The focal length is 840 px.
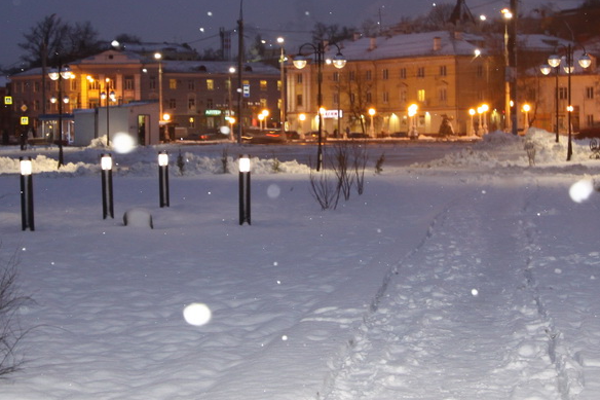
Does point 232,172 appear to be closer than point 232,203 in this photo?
No

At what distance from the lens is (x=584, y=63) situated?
1616 inches

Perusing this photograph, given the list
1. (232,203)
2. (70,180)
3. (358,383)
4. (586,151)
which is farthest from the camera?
(586,151)

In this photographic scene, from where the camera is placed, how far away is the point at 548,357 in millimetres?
6585

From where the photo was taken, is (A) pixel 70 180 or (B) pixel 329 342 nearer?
(B) pixel 329 342

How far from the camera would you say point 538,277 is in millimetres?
9765

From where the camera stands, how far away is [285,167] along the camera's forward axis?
28.7 m

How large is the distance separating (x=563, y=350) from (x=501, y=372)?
2.63 ft

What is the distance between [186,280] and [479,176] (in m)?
17.9

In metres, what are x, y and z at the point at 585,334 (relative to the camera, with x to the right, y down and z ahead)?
(2.44, 1.14, 7.16)

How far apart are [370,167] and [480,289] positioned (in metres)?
23.6

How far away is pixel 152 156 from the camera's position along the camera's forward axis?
3594cm

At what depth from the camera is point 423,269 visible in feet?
34.1

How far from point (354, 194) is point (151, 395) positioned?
1447 cm

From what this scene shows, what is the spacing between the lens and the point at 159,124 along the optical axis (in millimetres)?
55255

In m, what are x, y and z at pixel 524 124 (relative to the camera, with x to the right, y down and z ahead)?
(20.48, -6.82, 74.90)

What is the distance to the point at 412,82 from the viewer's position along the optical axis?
77.9 meters

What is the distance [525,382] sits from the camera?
5.99 meters

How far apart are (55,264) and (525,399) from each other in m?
7.08

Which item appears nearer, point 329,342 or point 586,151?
point 329,342

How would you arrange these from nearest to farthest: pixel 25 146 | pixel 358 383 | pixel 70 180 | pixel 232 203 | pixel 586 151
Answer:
pixel 358 383, pixel 232 203, pixel 70 180, pixel 586 151, pixel 25 146

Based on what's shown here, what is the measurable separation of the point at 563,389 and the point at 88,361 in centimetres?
359

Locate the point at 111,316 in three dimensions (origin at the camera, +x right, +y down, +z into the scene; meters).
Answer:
(-1.79, 1.09, 8.25)
